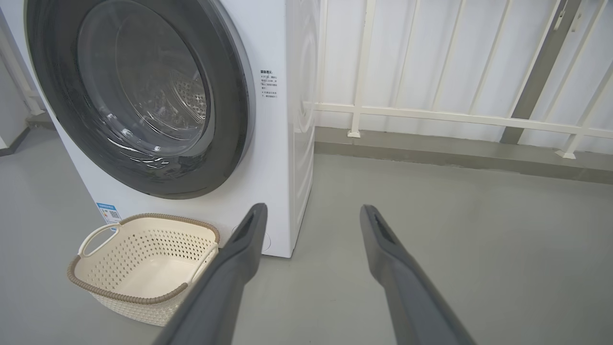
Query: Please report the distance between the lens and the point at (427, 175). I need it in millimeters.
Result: Approximately 1038 mm.
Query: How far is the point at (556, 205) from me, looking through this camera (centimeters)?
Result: Roughly 84.5 cm from the viewpoint.
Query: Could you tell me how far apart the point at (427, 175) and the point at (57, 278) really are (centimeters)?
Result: About 129.1 cm apart.
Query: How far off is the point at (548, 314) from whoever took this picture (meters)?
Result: It's 0.492 m away.
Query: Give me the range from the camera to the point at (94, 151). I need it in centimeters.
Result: The depth is 50.0 cm.
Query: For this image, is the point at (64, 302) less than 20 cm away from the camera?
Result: No.
